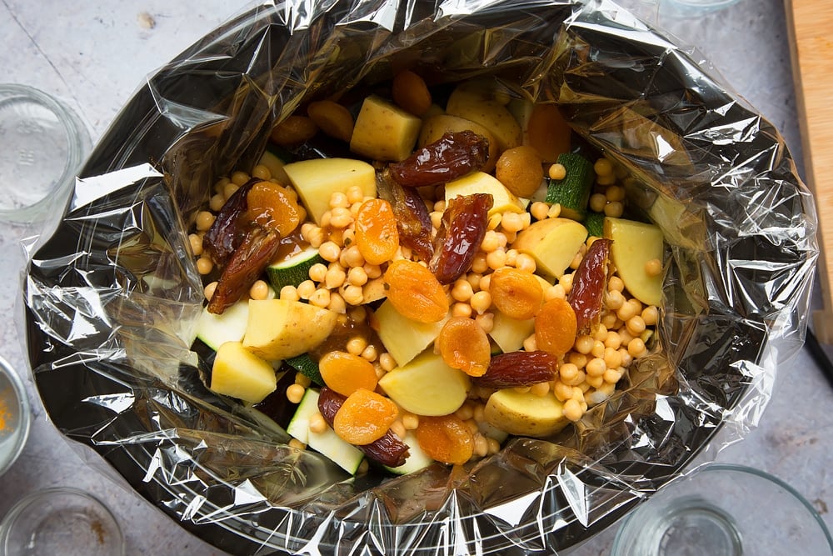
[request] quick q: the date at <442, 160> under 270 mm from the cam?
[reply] no
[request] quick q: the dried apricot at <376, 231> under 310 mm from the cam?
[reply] no
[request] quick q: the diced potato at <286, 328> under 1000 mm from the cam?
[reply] yes
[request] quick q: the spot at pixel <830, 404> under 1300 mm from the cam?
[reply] yes
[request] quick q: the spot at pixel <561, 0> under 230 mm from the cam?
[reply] no
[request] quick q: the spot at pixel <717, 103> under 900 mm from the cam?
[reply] yes
